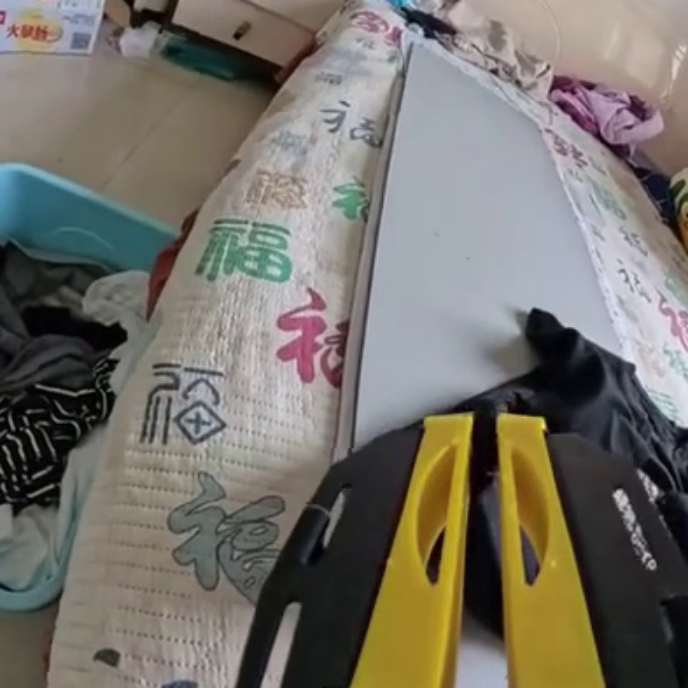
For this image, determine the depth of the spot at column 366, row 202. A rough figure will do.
Depth: 60cm.

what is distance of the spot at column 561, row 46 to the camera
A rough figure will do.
I'd estimate 164cm.

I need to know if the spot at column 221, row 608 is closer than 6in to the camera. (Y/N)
N

